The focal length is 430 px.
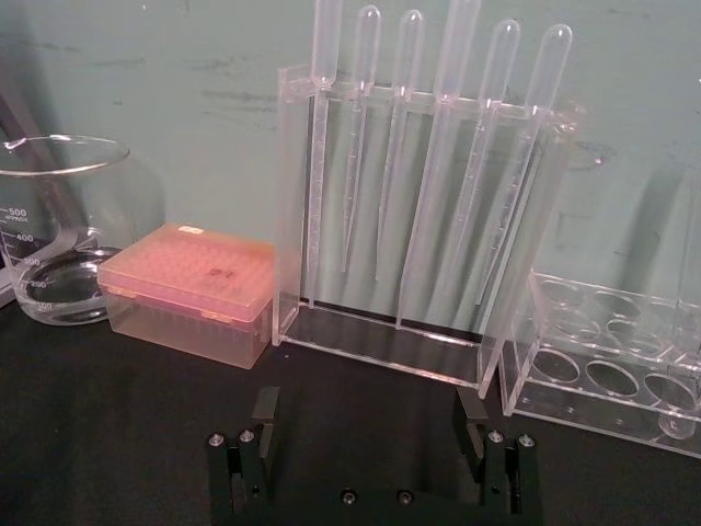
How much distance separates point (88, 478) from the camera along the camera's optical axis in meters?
0.215

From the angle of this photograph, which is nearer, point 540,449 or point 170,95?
point 540,449

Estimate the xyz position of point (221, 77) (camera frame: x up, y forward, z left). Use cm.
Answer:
(13.2, 30.4, 8.9)

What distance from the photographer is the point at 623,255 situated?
298mm

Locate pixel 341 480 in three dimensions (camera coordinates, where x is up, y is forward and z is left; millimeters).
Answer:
(-115, 228, 3)

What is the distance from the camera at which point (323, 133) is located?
11.85 inches

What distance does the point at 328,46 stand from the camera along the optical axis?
277 millimetres

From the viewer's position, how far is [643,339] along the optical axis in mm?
267

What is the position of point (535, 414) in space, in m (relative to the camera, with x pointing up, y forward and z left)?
(-0.098, 0.276, -0.121)

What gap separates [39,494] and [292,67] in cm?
27.5

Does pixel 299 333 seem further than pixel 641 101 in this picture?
Yes

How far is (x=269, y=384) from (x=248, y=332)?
0.038 m

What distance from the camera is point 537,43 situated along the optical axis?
9.89 inches

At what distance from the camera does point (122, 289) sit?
28.8cm

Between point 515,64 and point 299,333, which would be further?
point 299,333

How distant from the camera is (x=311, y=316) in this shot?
1.146ft

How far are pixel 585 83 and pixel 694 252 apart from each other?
136 mm

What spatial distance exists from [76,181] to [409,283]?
241 millimetres

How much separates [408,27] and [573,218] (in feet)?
0.546

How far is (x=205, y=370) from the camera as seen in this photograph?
288 mm

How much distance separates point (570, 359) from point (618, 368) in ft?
0.102
